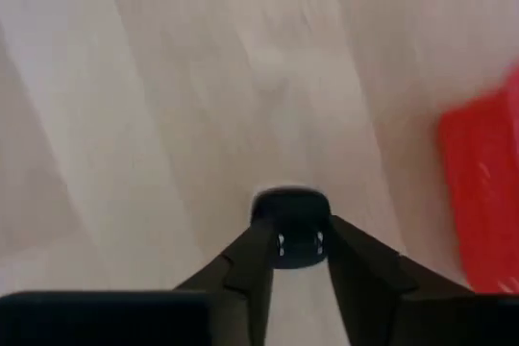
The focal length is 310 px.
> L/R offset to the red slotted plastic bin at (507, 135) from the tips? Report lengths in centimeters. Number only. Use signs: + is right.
+6.5
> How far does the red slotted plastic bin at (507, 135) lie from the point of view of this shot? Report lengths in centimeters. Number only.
9.8
